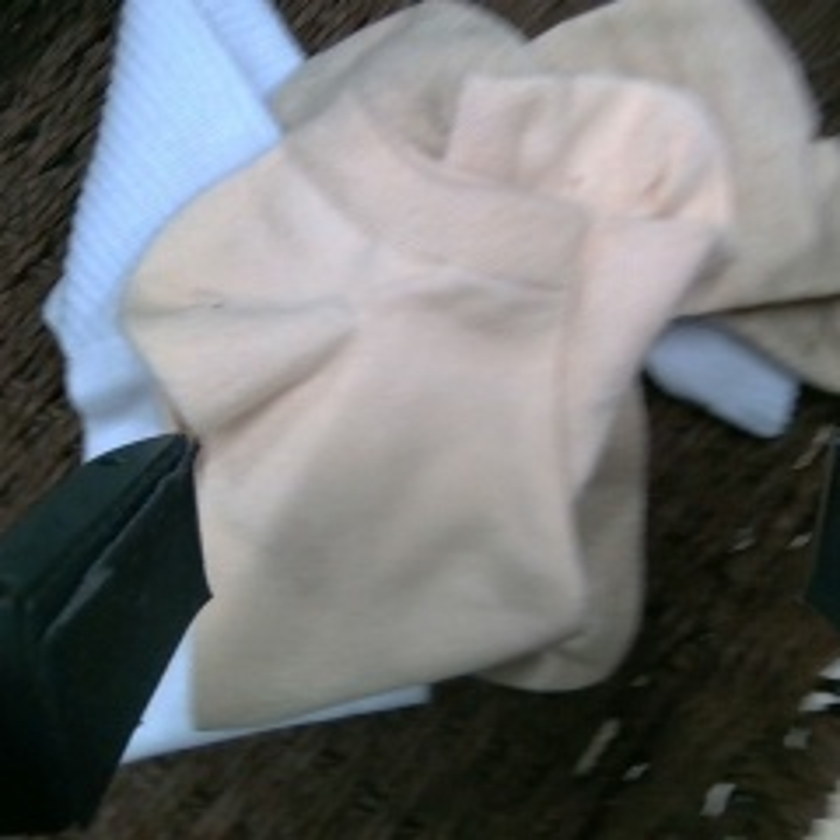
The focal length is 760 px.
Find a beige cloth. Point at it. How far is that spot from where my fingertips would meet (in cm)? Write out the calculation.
Where the fingertips would meet: pixel (499, 470), depth ~ 11.4 cm
Beige cloth: pixel (404, 299), depth ~ 16.1 cm
Ahead = object depth - fingertip depth = 16.1 - 11.4 = 4.7 cm
Right of the fingertips ~ -1.6 cm
Down from the fingertips ~ -3.3 cm
Straight-line distance = sqrt(ahead**2 + right**2 + down**2) = sqrt(4.7**2 + (-1.6)**2 + (-3.3)**2) = 6.0 cm
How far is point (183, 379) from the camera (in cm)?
16.3
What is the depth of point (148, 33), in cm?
16.8
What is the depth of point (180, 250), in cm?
16.9
